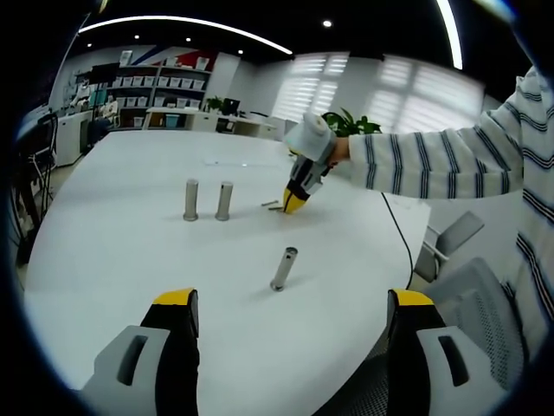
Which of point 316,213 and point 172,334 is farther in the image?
point 316,213

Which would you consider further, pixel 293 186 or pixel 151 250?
pixel 293 186

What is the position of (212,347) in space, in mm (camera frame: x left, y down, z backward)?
(72, 125, -126)

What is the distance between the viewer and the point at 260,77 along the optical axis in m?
4.269

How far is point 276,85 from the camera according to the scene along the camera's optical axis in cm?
381.6

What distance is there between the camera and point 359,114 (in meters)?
2.440

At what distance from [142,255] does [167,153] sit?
1.480 ft

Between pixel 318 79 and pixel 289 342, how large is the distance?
3959mm

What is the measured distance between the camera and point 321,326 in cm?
18.4

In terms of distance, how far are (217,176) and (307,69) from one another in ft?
13.126

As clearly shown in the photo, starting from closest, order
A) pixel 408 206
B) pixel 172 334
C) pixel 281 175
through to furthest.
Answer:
pixel 172 334, pixel 281 175, pixel 408 206

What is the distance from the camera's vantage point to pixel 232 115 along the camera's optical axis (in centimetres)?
324.2

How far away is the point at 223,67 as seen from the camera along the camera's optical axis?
12.157ft

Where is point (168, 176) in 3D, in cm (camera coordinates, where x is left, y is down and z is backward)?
(29.0, -8.6, -36.5)

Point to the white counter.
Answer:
(129,260)

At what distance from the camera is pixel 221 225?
11.29 inches

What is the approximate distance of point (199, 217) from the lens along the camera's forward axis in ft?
0.932

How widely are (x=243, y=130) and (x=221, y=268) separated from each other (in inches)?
144.52
